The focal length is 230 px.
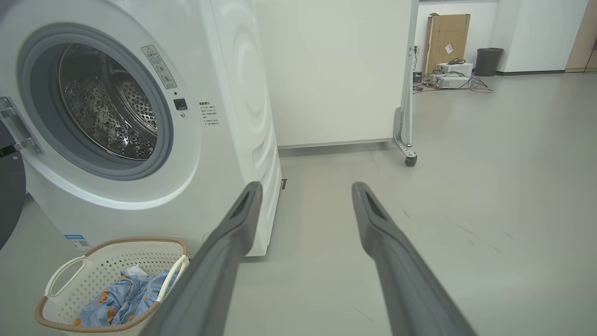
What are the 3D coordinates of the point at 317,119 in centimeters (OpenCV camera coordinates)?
(9.9, -31.0, 109.8)

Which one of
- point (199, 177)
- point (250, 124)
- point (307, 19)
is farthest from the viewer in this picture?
point (307, 19)

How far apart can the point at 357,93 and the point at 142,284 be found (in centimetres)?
105.1

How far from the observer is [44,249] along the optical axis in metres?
0.807

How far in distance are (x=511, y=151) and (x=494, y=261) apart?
784 mm

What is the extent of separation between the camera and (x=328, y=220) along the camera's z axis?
798 millimetres

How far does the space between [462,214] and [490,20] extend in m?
2.983

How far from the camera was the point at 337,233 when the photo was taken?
74.2 centimetres

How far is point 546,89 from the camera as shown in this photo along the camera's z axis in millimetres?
1883

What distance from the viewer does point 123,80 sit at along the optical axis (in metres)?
0.724

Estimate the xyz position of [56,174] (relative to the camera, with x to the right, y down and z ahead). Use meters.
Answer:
(-0.605, -0.023, 0.552)

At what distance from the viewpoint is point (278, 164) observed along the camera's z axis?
95.7cm

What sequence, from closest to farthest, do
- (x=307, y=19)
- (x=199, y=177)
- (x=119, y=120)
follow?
(x=199, y=177), (x=119, y=120), (x=307, y=19)

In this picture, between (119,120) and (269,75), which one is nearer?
(119,120)

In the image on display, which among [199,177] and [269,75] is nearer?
[199,177]

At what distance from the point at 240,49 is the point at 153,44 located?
21.7 centimetres

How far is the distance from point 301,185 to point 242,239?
3.025ft

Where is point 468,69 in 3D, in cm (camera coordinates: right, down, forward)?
(185.8, -123.8, 239.5)

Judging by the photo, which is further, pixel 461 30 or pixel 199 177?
pixel 461 30

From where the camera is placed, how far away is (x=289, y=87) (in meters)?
1.021

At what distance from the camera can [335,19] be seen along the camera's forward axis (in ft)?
2.878

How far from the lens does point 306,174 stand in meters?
1.089

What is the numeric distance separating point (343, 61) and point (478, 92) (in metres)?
1.805
